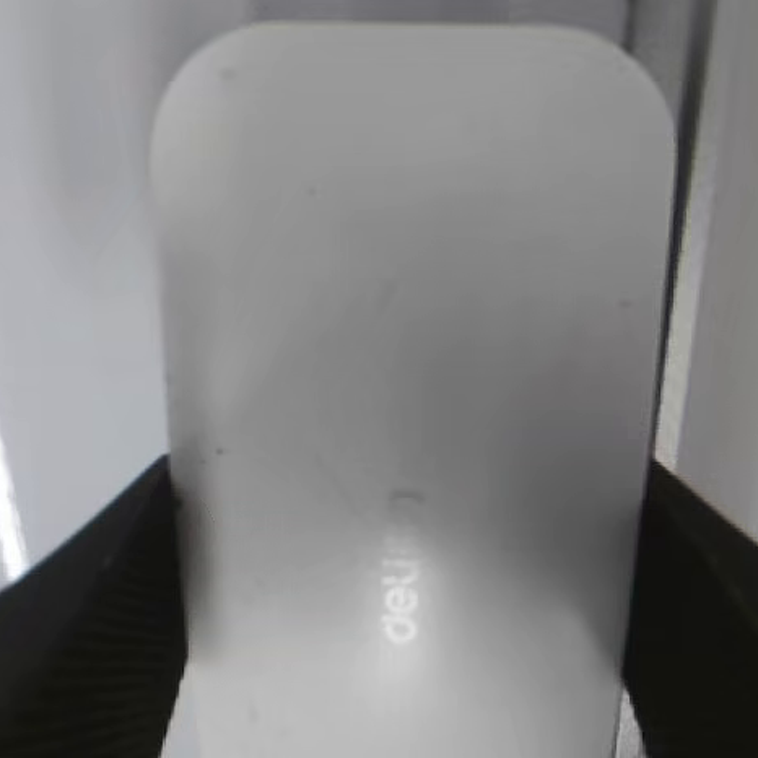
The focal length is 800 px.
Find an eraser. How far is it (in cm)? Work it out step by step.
Pixel: (405, 303)
Edges: (169, 390), (654, 390)
Size in the image = 654 − 169 = 485 px
Actual size ≈ 6.1 cm
Distance = focal length × actual size / size in the image = 800 × 6.1 / 485 = 10.1 cm
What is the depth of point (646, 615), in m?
0.100
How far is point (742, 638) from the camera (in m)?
0.075
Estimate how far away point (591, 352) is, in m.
0.099
